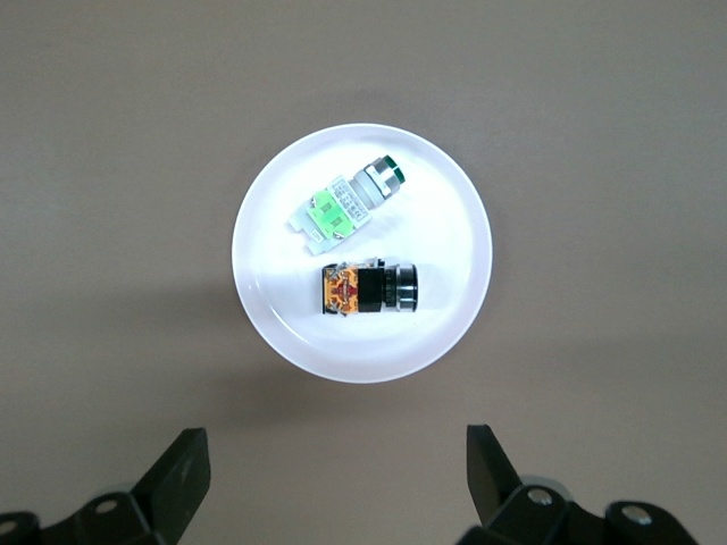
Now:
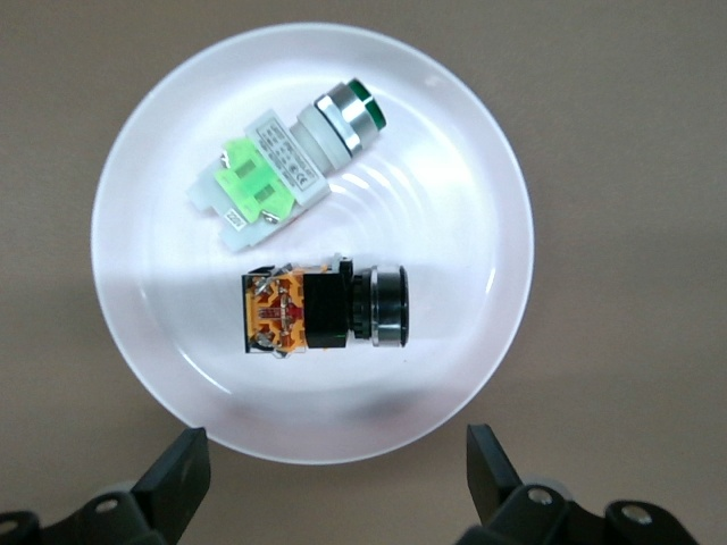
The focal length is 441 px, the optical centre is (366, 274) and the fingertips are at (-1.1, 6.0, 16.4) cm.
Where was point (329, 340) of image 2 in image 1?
[371, 307]
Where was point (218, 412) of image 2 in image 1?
[301, 351]
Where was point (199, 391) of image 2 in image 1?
[289, 338]
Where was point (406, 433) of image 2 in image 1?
[414, 365]
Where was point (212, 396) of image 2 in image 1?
[297, 342]
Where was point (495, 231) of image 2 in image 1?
[470, 244]
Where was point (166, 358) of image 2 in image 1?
[269, 318]
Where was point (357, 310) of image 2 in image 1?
[388, 289]
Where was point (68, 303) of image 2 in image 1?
[214, 288]
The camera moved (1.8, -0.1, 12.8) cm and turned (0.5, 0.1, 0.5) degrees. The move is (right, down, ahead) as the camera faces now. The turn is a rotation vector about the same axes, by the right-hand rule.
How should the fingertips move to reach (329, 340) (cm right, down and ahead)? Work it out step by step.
Same point in image 1: (371, 307)
Lens distortion: small
With the camera's turn undone = (371, 307) rotated by (-0.5, -0.1, -0.5) degrees = (371, 311)
Shift in x = 371 - 329 = 42 px
Pixels from centre = 371 - 366 = 5 px
Depth = (focal length * move right - pixels from centre * move ahead) / shift = (441 * 1.8 - 5 * 12.8) / 42 = (793.8 - 64) / 42 = 729.8 / 42 = 17.4 cm
Right of the camera = (x - centre x) * depth / focal length = (329 - 366) * 17.4 / 441 = -1.5 cm
Down from the camera = (y - centre y) * depth / focal length = (340 - 274) * 17.4 / 441 = 2.6 cm
From the fingertips = (right, down, depth) - fingertips = (-1.5, 2.6, 17.4) - (-1.1, 6.0, 16.4) = (-0.4, -3.4, 1.0) cm
Is that point where the fingertips would close? no
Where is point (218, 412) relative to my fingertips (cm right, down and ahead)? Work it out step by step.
Same point in image 1: (301, 351)
Lens distortion: small
With the camera's turn undone = (301, 351) rotated by (-0.5, -0.1, -0.5) degrees = (301, 356)
Shift in x = 301 - 218 = 83 px
Pixels from centre = 301 - 366 = -65 px
Depth = (focal length * move right - pixels from centre * move ahead) / shift = (441 * 1.8 - (-65) * 12.8) / 83 = (793.8 - (-832)) / 83 = 1625.8 / 83 = 19.6 cm
Right of the camera = (x - centre x) * depth / focal length = (218 - 366) * 19.6 / 441 = -6.6 cm
Down from the camera = (y - centre y) * depth / focal length = (412 - 274) * 19.6 / 441 = 6.1 cm
From the fingertips = (right, down, depth) - fingertips = (-6.6, 6.1, 19.6) - (-1.1, 6.0, 16.4) = (-5.5, 0.1, 3.2) cm
Is that point where the fingertips would close? no
